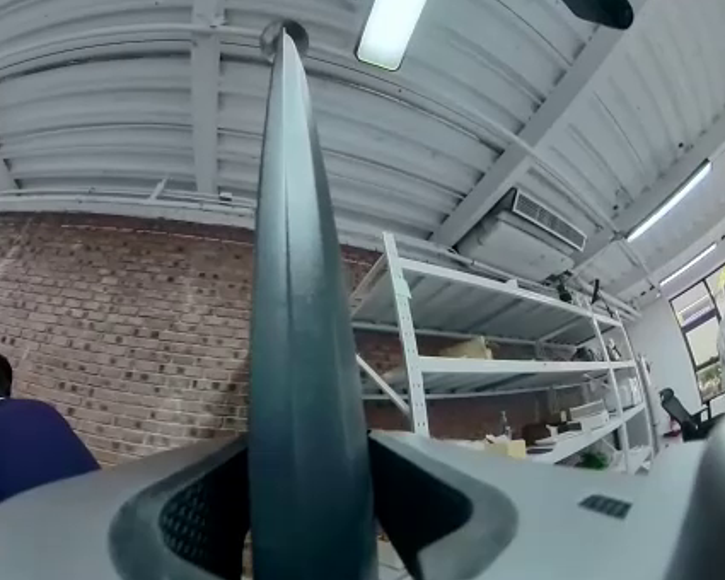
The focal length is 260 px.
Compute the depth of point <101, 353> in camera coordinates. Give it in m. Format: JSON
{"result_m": 0.86}

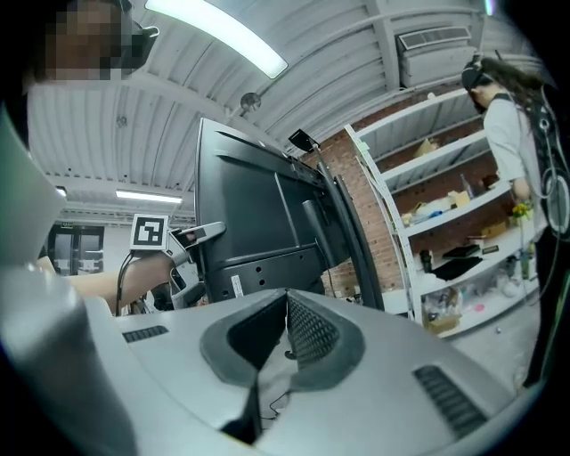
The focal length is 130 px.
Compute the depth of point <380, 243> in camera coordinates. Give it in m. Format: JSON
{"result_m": 1.31}

